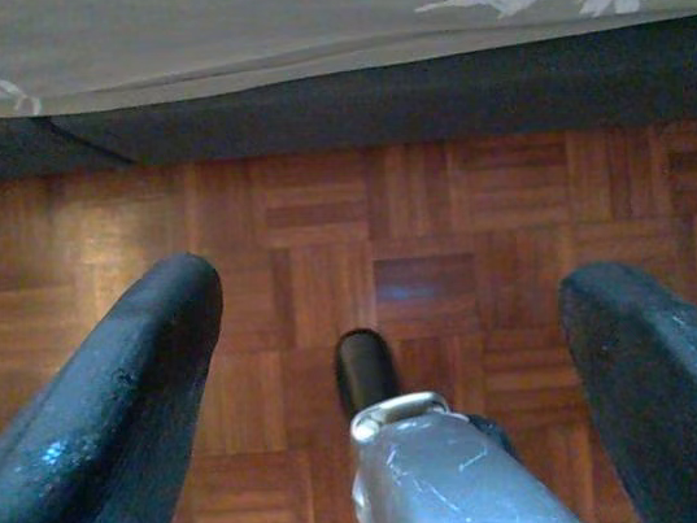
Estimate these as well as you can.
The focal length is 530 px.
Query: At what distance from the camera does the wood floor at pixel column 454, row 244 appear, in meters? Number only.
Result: 0.658
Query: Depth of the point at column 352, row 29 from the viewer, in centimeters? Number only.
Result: 34.9
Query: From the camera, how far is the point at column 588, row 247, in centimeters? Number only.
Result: 66.0
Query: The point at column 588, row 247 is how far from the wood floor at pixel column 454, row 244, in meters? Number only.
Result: 0.169
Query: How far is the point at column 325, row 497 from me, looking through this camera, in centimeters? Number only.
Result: 66.4
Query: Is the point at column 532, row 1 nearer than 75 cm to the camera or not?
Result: yes
